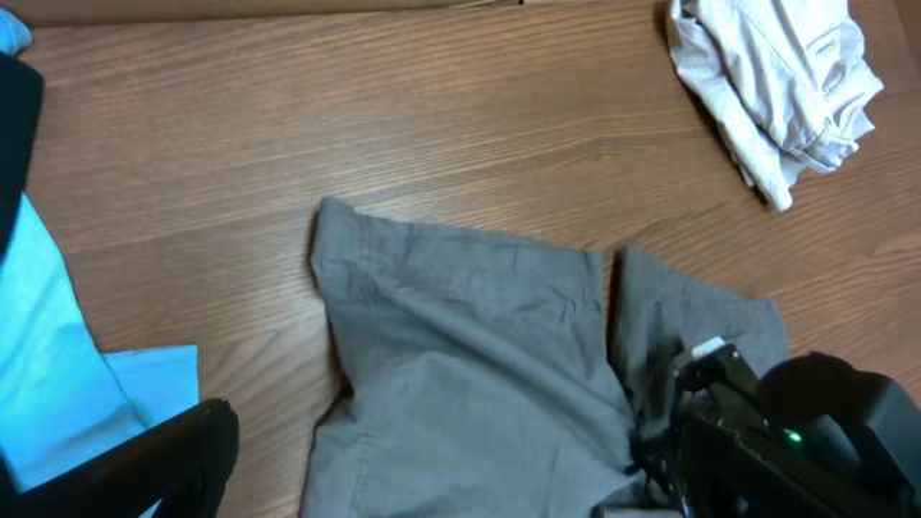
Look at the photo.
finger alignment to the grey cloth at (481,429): right: 0.017 metres, then down: 0.238 metres
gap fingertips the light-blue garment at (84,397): 0.330 metres
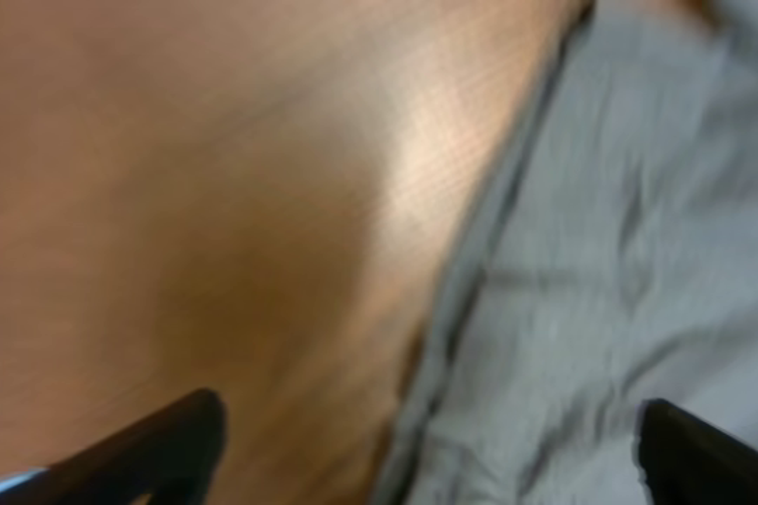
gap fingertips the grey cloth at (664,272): 0.161 metres
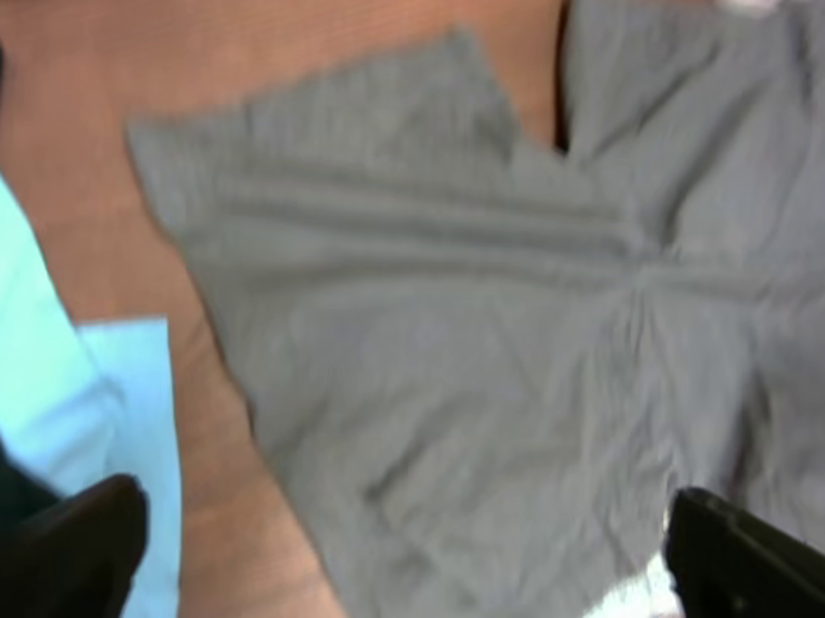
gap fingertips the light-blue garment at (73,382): 0.347 metres
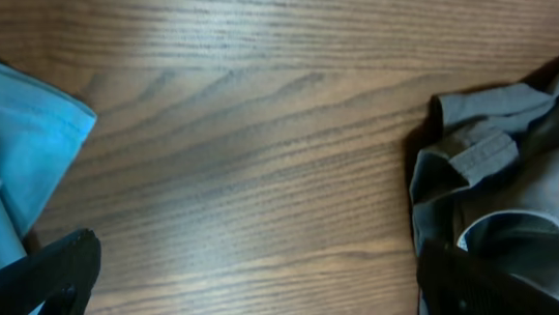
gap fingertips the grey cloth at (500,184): 0.190 metres
